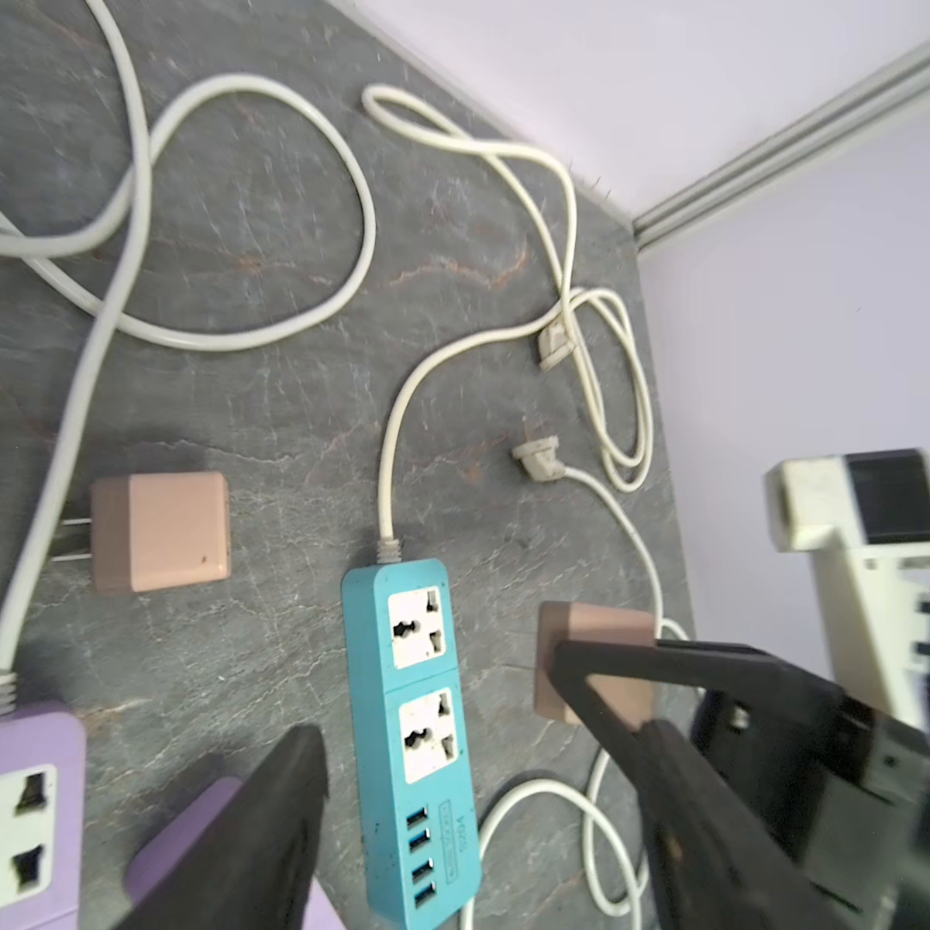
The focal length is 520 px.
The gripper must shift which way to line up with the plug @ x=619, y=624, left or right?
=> Right
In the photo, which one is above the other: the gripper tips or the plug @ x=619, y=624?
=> The plug @ x=619, y=624
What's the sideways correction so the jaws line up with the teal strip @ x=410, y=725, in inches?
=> Left by 1.1in
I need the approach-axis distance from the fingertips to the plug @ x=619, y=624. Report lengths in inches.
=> ~3.5in
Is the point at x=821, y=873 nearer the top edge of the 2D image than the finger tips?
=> No
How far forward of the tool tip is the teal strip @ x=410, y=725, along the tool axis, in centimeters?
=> ~11.3cm
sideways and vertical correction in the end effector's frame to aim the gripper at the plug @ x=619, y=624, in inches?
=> Right by 2.3in, then down by 2.2in
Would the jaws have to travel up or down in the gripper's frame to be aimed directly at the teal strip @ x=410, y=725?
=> Down
